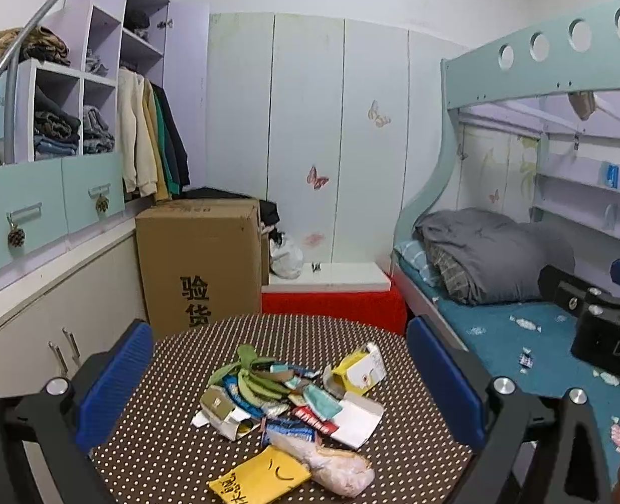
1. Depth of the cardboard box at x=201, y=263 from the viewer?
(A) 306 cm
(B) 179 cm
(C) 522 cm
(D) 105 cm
(D) 105 cm
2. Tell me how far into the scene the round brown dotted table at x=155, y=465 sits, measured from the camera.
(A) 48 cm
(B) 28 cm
(B) 28 cm
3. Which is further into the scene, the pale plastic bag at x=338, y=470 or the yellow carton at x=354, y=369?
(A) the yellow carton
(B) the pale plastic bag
(A) the yellow carton
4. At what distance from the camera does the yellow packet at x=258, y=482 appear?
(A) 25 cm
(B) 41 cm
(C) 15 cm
(A) 25 cm
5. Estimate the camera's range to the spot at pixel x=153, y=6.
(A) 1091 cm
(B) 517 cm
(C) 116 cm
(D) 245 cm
(C) 116 cm
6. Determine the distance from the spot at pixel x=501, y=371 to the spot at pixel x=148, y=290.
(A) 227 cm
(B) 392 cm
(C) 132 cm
(C) 132 cm
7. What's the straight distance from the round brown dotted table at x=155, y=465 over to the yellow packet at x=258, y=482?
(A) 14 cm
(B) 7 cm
(A) 14 cm
